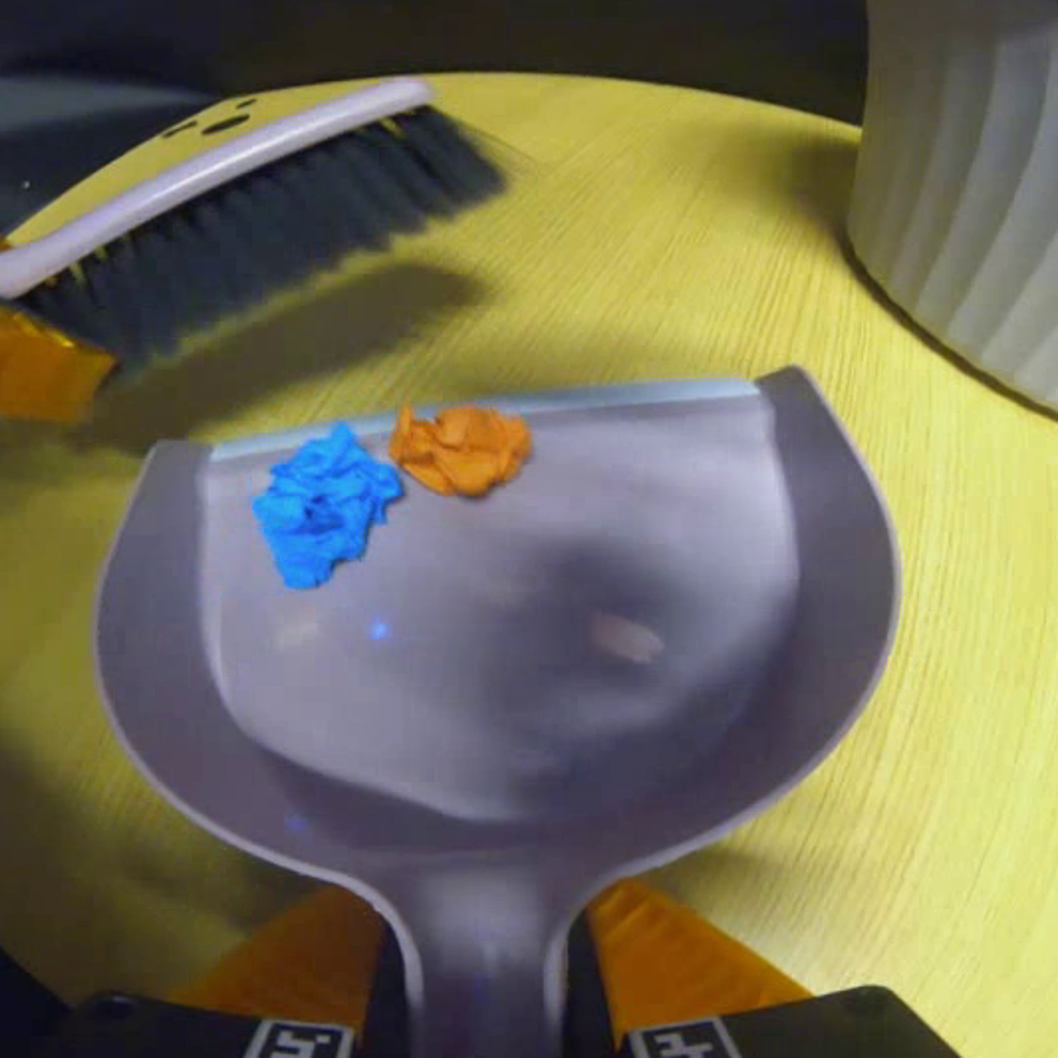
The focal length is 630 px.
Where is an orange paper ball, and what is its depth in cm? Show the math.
Pixel: (459, 447)
Endpoints: (388, 451), (530, 451)
Apparent span = 530 - 388 = 142 px
Actual span ≈ 3.9 cm
Distance from the camera = focal length × actual span / apparent span = 630 × 3.9 / 142 = 17.3 cm
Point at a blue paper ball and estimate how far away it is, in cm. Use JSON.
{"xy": [322, 501], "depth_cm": 17.2}
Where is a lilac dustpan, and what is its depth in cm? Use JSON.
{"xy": [515, 656], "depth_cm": 15.4}
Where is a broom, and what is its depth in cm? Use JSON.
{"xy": [237, 219], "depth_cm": 12.0}
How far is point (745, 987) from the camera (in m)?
0.076
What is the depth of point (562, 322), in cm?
20.7
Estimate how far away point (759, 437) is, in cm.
15.9
